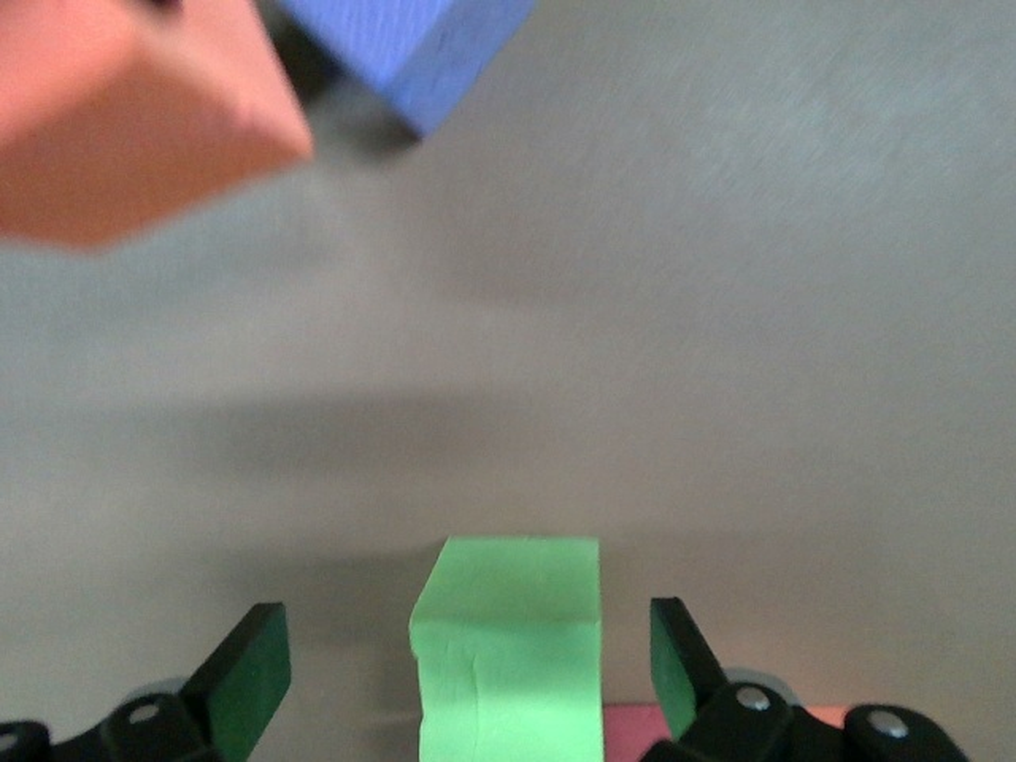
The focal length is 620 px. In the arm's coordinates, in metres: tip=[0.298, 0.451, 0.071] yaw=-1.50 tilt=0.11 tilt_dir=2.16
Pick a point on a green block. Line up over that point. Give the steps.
Green block: pixel (508, 645)
Spot straight below the gripper: (501, 502)
Gap right in the picture ≈ 0.009 m
Gap up in the picture ≈ -0.021 m
Picture right, in the arm's axes = (cos(yaw), sin(yaw)) = (cos(-1.50), sin(-1.50)) = (0.071, -0.997)
Picture up, in the arm's axes = (-sin(yaw), cos(yaw)) = (0.997, 0.071)
Move = gap right · picture right + gap up · picture up = 0.009 · (0.071, -0.997) + (-0.021) · (0.997, 0.071) = (-0.020, -0.010) m
Target = tip + move = (0.298, 0.451) + (-0.020, -0.010) = (0.278, 0.441) m
Distance to move = √((-0.020)² + (-0.010)²) = 0.022 m
Lined up to begin with (within 0.02 m)? 0.022 ≥ 0.02, so no
